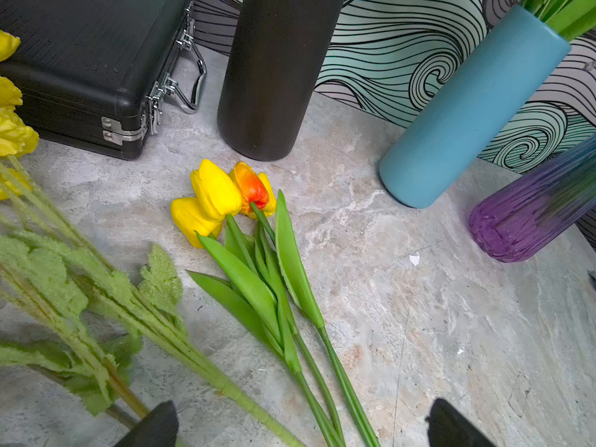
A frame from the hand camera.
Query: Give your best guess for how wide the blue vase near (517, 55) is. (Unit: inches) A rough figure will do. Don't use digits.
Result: three inches
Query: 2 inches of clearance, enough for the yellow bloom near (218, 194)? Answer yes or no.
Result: yes
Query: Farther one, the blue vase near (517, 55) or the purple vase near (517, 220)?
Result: the purple vase
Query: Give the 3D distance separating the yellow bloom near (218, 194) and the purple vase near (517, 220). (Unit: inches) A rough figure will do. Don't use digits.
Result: sixteen inches
